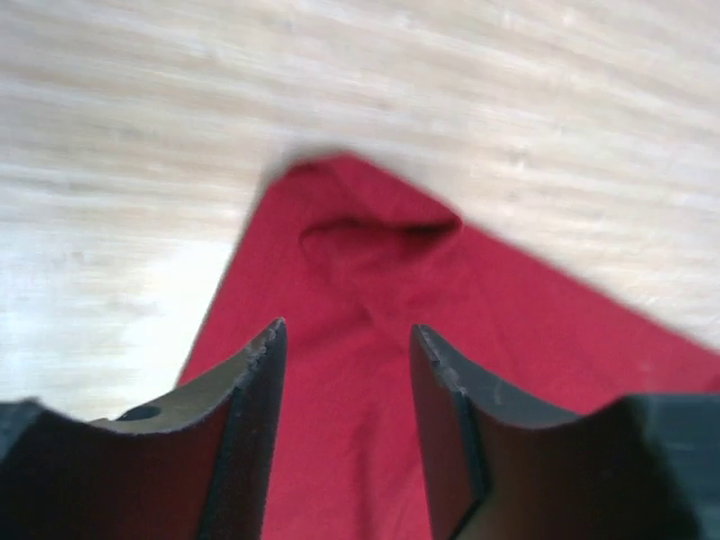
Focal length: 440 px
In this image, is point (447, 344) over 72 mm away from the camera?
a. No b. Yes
b. Yes
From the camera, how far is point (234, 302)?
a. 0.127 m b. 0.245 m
b. 0.245 m
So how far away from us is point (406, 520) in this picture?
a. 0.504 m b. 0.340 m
b. 0.340 m
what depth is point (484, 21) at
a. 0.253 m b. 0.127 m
a. 0.253 m
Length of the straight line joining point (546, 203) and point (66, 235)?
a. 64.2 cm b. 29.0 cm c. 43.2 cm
b. 29.0 cm
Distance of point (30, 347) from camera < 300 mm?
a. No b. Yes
b. Yes
